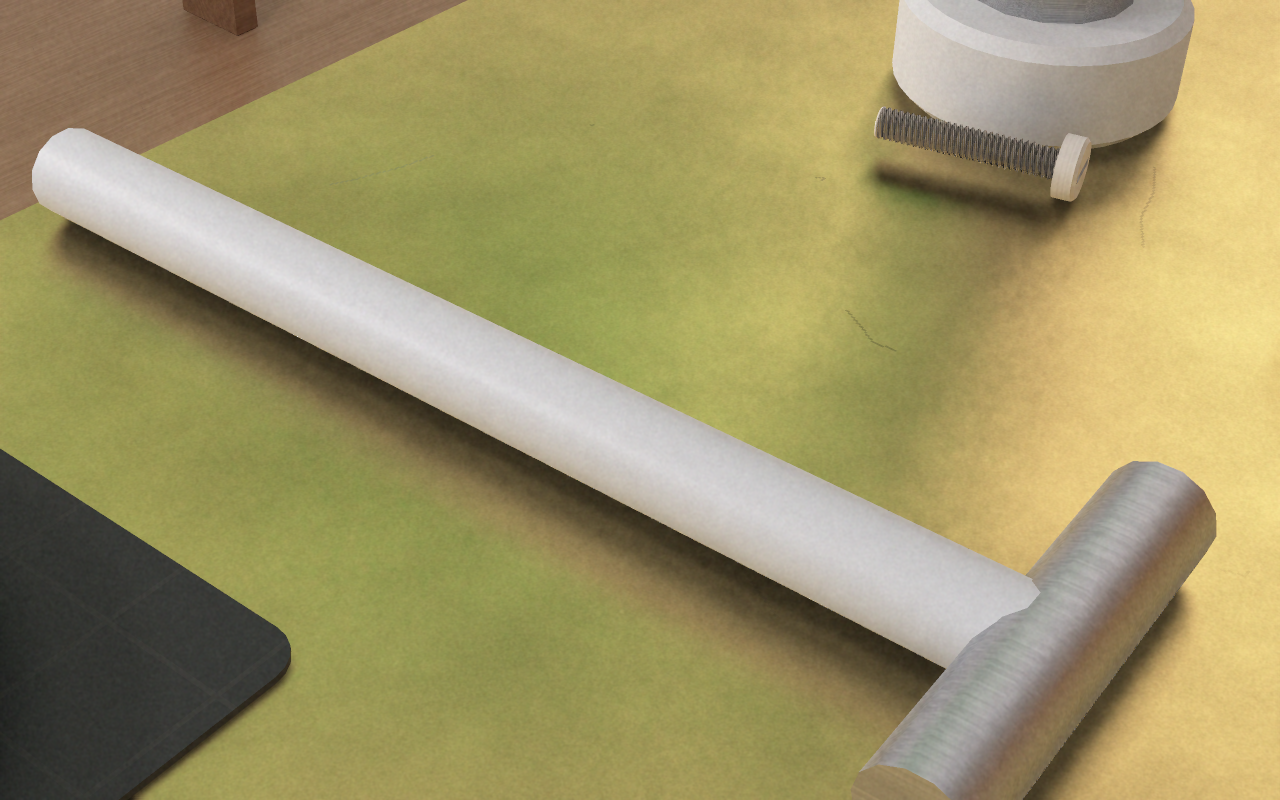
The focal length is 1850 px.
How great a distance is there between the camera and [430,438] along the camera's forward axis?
0.451 metres

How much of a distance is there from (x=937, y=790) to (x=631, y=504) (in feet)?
0.367

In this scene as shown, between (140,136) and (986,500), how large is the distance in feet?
6.888

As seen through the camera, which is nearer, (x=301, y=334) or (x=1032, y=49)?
(x=301, y=334)

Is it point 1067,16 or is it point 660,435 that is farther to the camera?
point 1067,16

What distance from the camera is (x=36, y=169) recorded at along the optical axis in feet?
1.666

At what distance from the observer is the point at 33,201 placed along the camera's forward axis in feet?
7.380

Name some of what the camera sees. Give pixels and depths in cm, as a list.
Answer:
- bolt (992, 149): 54.1 cm

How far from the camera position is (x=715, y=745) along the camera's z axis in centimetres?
37.6

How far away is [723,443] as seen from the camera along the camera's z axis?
41.2 cm

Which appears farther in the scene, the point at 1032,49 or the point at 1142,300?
the point at 1032,49

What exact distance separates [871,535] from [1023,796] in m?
0.065

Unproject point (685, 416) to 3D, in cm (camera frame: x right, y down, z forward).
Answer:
(1.0, 0.4, 42.2)

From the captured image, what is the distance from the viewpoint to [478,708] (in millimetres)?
383

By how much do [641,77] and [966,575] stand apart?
26.5 centimetres

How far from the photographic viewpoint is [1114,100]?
552 millimetres

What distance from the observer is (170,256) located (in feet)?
1.592

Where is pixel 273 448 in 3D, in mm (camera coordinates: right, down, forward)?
(-88, 12, 447)
